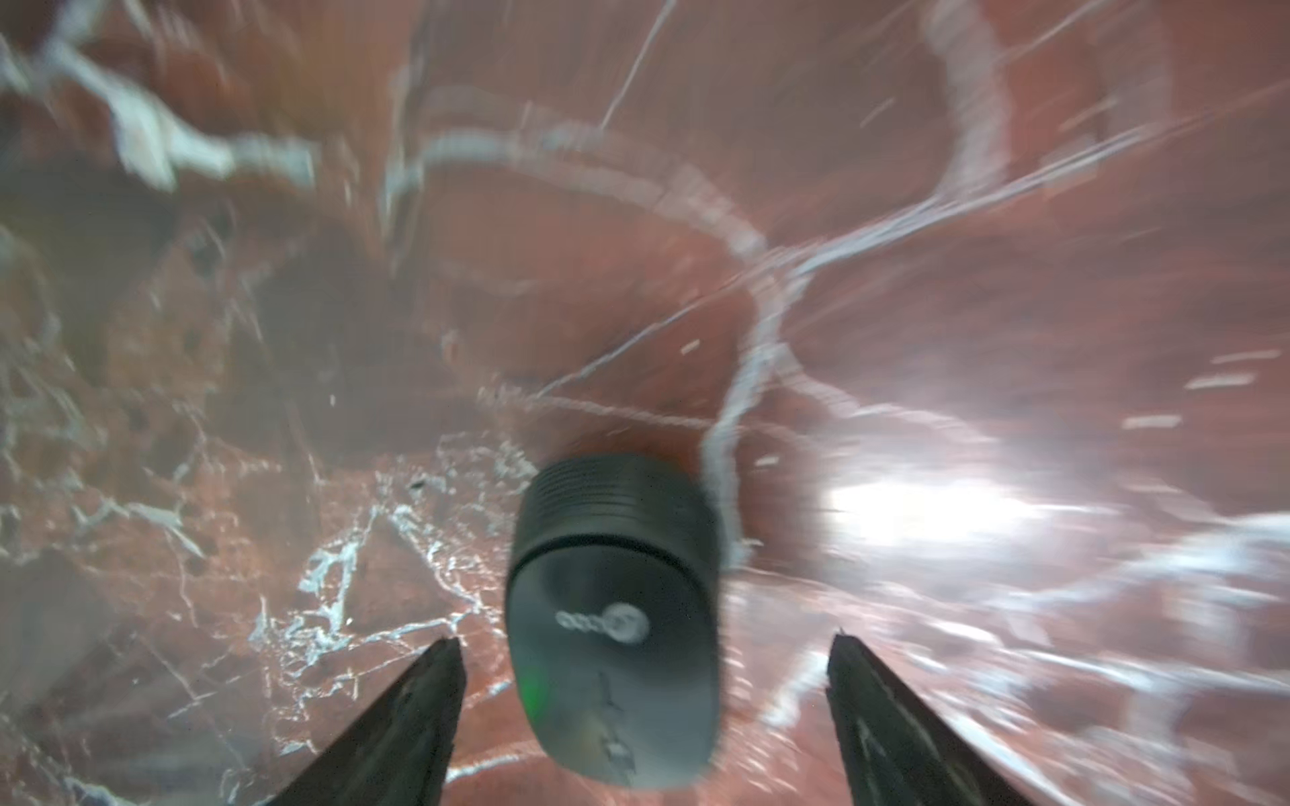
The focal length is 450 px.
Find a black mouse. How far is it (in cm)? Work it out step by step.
Pixel: (615, 552)
Endpoints: (506, 622), (717, 620)
Apparent size = sqrt((717 - 506)^2 + (622 - 620)^2) = 211 px
Physical size ≈ 5.3 cm
Depth = focal length * physical size / apparent size = 450 * 5.3 / 211 = 11.3 cm
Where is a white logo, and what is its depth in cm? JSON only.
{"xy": [625, 622], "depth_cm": 10.7}
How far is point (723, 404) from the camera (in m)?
0.124
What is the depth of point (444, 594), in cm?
14.9
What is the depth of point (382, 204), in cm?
12.7
